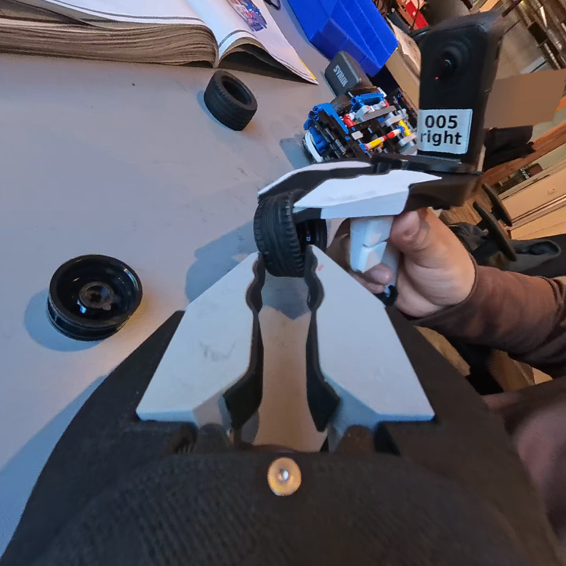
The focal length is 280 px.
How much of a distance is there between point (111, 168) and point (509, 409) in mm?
360

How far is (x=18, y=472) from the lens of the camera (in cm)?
9.3

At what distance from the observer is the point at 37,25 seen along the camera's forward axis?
14.9 cm

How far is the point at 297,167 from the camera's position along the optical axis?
29.8 cm

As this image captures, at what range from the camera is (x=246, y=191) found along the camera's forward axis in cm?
22.7

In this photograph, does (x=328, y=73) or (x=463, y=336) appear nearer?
(x=463, y=336)

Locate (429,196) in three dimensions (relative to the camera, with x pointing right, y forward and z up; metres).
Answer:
(0.082, 0.154, 0.048)

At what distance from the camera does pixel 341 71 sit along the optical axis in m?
0.479

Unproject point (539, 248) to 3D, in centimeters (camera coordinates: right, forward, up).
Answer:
(96.8, 104.4, 13.4)

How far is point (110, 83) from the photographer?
186mm

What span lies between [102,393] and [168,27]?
254 millimetres

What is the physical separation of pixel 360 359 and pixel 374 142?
0.323m

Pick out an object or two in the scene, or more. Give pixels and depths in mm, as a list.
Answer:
- partly built lego car (361, 126): 323 mm
- thick open instruction book (96, 6): 171 mm
- blue bin (332, 6): 490 mm
- spare tyre (230, 100): 229 mm

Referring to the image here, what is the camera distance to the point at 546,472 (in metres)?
0.202

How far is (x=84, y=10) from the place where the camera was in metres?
0.159

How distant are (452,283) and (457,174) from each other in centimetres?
8.6

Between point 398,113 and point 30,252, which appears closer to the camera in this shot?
point 30,252
